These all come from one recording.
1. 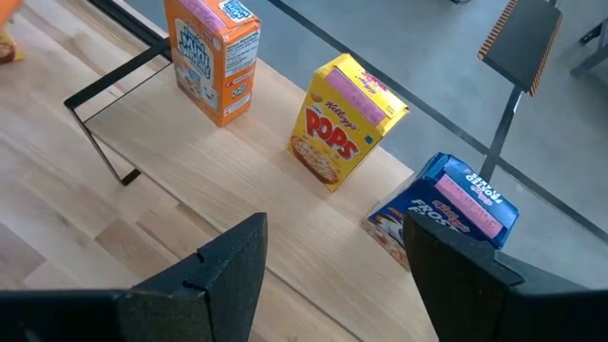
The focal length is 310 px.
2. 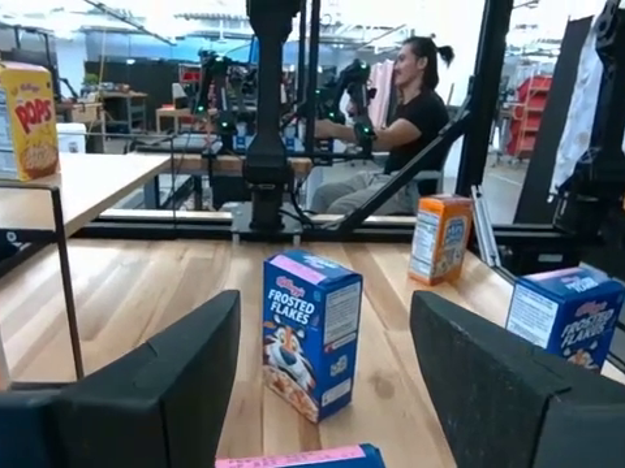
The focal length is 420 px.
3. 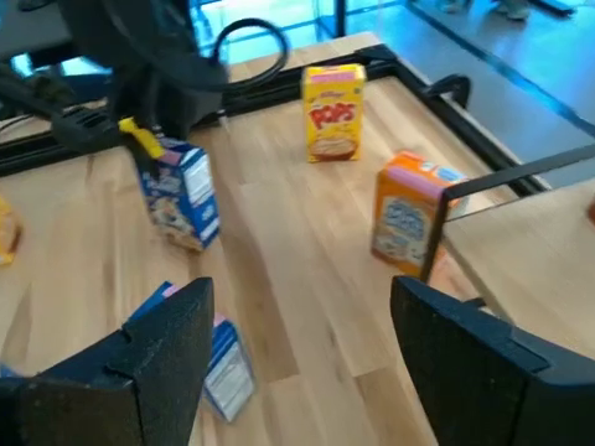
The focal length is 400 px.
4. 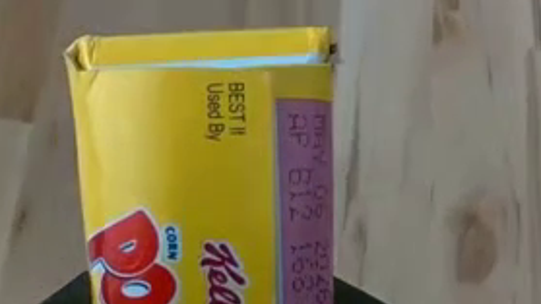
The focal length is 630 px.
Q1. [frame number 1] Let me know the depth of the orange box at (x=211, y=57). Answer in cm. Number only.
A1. 25.4

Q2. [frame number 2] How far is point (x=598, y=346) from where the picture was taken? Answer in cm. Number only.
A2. 34.3

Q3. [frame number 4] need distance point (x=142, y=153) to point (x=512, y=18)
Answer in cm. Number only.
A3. 29.0

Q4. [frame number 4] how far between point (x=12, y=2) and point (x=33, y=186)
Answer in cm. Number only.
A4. 9.3

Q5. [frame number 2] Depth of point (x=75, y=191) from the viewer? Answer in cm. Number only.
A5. 42.6

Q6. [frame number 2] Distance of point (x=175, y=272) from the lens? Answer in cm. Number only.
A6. 61.1

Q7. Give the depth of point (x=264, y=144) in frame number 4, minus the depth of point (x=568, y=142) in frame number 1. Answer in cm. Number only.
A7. -206.6

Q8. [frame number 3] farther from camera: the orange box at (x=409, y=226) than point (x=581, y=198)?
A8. Yes

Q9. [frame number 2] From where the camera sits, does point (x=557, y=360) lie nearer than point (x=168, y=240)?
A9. Yes

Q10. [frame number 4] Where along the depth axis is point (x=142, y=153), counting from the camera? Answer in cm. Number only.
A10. 7.9

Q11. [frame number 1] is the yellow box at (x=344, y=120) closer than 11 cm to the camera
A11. No

